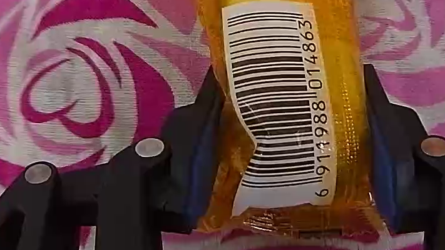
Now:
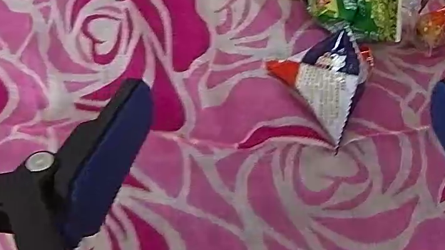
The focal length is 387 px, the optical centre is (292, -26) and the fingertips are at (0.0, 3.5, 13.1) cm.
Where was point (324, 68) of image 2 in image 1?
out of view
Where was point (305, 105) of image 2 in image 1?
out of view
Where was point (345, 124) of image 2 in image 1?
out of view
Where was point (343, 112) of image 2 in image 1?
out of view
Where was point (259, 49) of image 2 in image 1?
out of view
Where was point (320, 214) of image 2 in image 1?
[366, 59]
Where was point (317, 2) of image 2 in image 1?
out of view
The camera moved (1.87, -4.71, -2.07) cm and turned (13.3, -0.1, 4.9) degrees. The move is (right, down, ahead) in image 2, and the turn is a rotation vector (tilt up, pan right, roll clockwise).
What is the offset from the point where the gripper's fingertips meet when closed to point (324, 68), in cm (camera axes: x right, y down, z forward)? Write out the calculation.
Same point in image 1: out of view, so can't triangulate
Estimated depth ≈ 18.4 cm
Right of the camera = (x − centre x) × depth / focal length = (324 − 292) × 18.4 / 387 = 1.5 cm
Down from the camera = (y − centre y) × depth / focal length = (68 − (-26)) × 18.4 / 387 = 4.5 cm
From the fingertips = (right, down, depth) − fingertips = (1.5, 4.5, 18.4) − (0.0, 3.5, 13.1) = (1.5, 1.0, 5.3) cm
Between the fingers? no
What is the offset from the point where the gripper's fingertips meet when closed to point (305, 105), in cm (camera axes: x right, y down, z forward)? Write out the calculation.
Same point in image 1: out of view, so can't triangulate
Estimated depth ≈ 19.9 cm
Right of the camera ≈ 0.7 cm
Down from the camera ≈ 7.0 cm
From the fingertips = (right, down, depth) − fingertips = (0.7, 7.0, 19.9) − (0.0, 3.5, 13.1) = (0.7, 3.5, 6.8) cm
Between the fingers? no
